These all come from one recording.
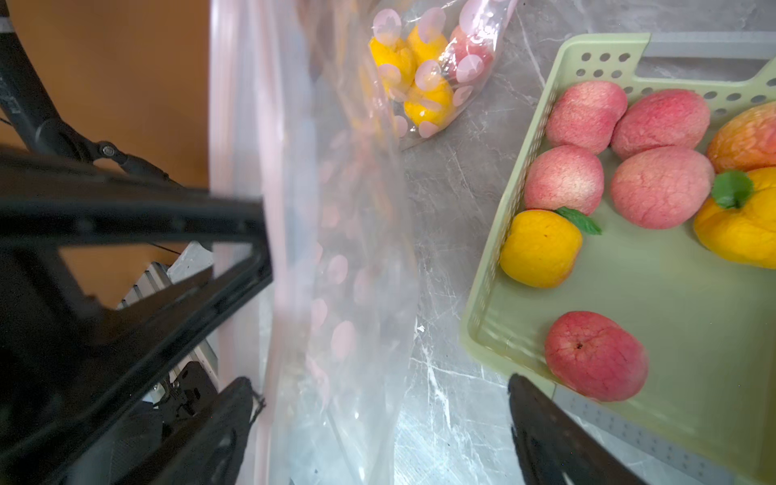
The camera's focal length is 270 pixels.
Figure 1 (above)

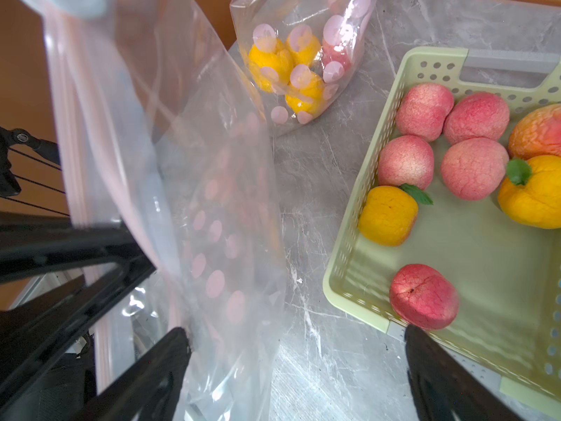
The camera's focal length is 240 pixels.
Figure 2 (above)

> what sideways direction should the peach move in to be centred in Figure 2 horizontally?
Left.
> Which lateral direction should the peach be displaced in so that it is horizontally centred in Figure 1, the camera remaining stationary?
Left.
